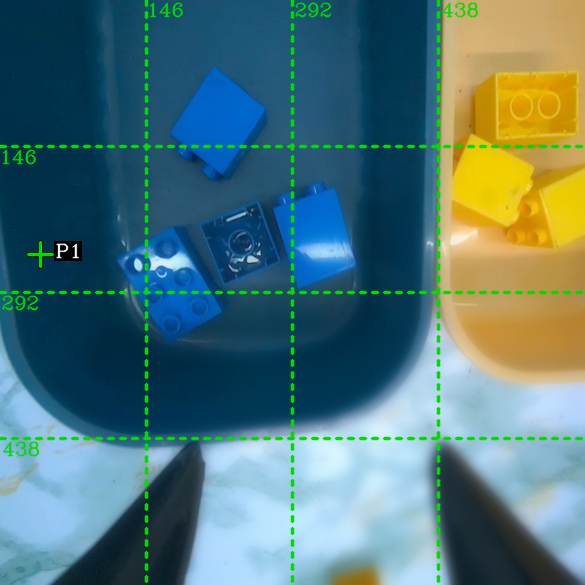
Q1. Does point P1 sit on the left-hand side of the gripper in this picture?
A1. Yes.

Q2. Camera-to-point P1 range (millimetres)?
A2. 130

